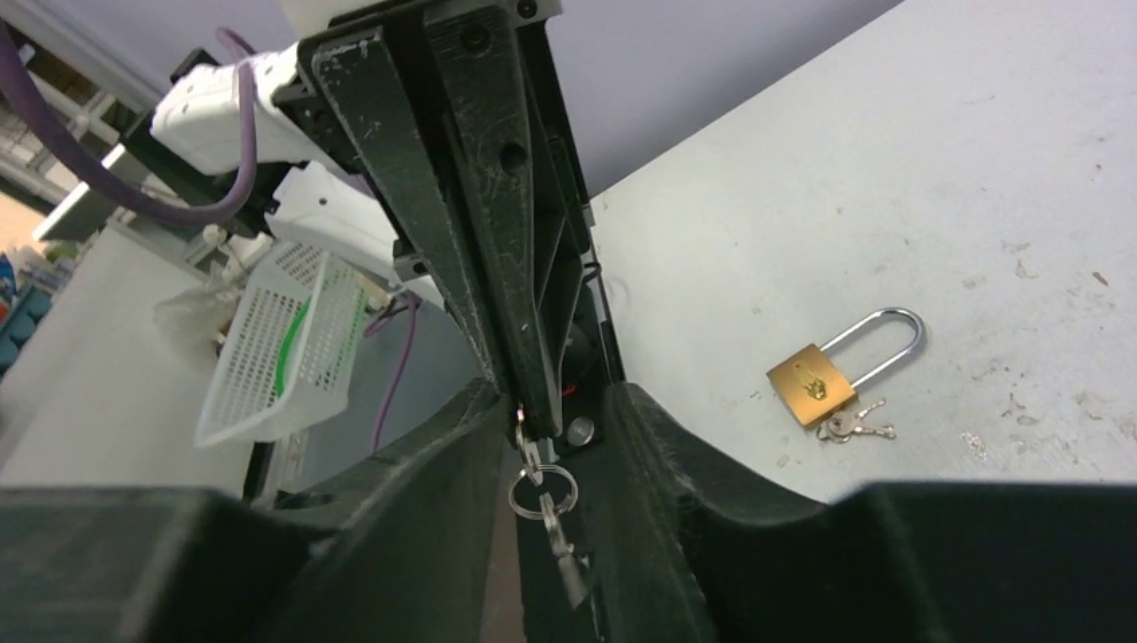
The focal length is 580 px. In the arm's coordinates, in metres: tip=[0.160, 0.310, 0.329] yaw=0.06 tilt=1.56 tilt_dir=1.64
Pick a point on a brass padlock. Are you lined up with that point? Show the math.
Brass padlock: pixel (815, 389)
Spot straight below the gripper: (856, 625)
Offset right in the picture ≈ 0.021 m, ignoring height (the point only appears left of the landing spot because of the viewpoint)
Offset up in the picture ≈ 0.160 m
Picture right, in the arm's axes = (cos(yaw), sin(yaw)) = (cos(0.06), sin(0.06)) = (0.998, 0.060)
Picture up, in the arm's axes = (-sin(yaw), cos(yaw)) = (-0.060, 0.998)
Move = offset right * picture right + offset up * picture up = 0.021 * (0.998, 0.060) + 0.160 * (-0.060, 0.998) = (0.011, 0.161) m
Target = tip + move = (0.160, 0.310) + (0.011, 0.161) = (0.171, 0.471) m
Length of the move = sqrt(0.011^2 + 0.161^2) = 0.161 m
Lined up (within 0.02 m)? 0.161 >= 0.02, so no
